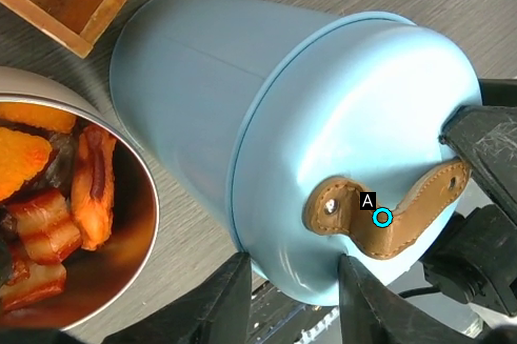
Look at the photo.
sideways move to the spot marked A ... 2.8 centimeters right
